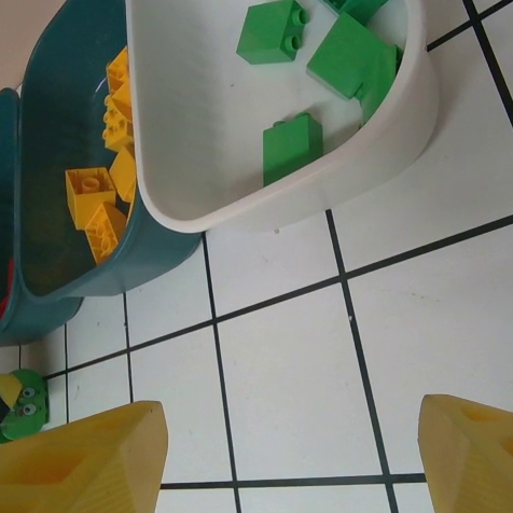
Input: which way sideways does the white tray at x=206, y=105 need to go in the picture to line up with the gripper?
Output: right
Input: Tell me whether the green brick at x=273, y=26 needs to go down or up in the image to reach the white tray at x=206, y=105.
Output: down
